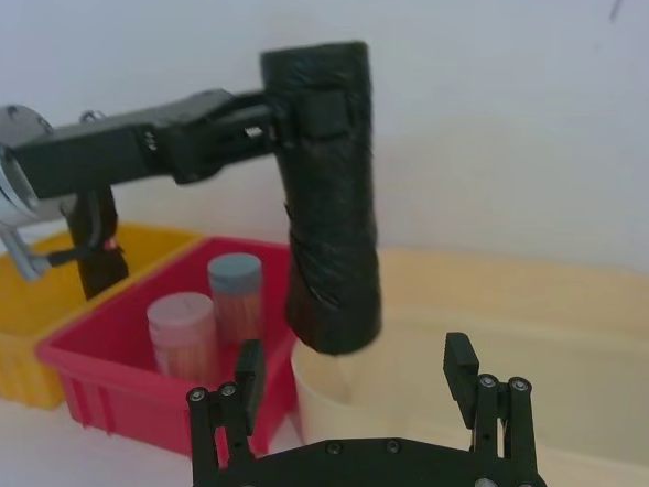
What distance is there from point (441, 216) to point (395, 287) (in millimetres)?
86

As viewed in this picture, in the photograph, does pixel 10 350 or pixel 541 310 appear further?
pixel 541 310

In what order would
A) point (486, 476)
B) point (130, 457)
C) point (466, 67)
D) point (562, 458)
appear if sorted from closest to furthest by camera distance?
point (486, 476), point (562, 458), point (130, 457), point (466, 67)

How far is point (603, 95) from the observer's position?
0.35 metres

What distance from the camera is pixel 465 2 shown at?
0.36 metres

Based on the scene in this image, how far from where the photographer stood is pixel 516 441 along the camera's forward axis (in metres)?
0.12

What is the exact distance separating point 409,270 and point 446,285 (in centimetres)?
3.8

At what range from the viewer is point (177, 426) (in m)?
0.28

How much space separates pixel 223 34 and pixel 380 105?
0.17m

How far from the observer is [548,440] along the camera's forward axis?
0.30 m

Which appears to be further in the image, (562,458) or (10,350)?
(10,350)

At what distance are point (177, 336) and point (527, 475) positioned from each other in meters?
0.27

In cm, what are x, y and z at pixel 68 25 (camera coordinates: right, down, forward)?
(-27.9, -23.8, 47.8)

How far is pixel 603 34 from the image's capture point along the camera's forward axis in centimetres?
33.6

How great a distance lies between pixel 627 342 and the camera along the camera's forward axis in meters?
0.38

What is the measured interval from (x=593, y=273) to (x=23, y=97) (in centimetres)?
66.6

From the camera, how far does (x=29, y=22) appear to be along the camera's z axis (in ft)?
1.62

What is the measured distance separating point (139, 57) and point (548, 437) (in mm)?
517

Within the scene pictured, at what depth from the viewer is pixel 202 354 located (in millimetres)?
335

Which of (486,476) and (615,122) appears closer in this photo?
(486,476)

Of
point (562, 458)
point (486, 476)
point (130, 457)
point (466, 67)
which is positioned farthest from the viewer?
point (466, 67)

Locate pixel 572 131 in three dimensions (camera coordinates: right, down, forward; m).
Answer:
(0.213, -0.096, 0.370)

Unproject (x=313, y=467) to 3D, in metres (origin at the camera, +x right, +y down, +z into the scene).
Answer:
(-0.003, 0.055, 0.105)
